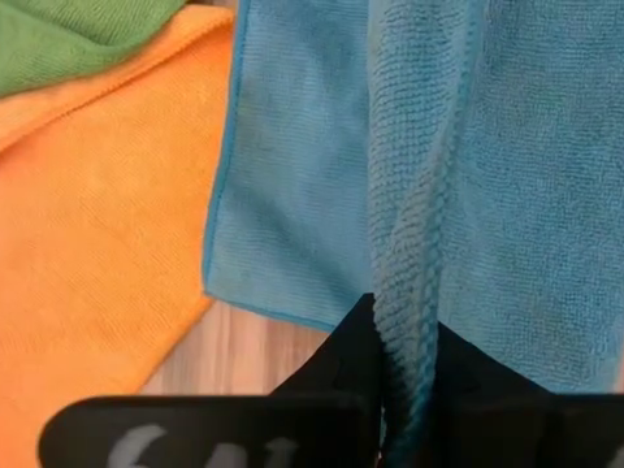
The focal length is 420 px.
How far does the camera sit from the blue towel at pixel (395, 341)? Round it. Don't use digits.

eight centimetres

How far does the camera sit from the surface at (272, 89)? Round it. Don't use digits.

twenty centimetres

How far does the camera sit from the surface at (300, 362)? Round it. Don't use digits.

twenty-one centimetres

